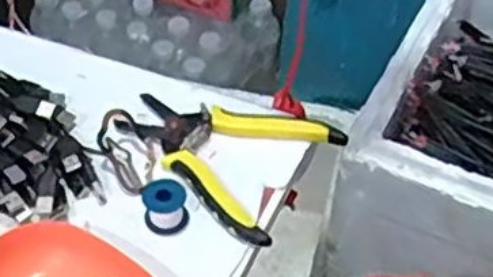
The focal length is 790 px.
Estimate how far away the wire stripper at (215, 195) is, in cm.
58.9
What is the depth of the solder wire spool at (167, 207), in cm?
54.5
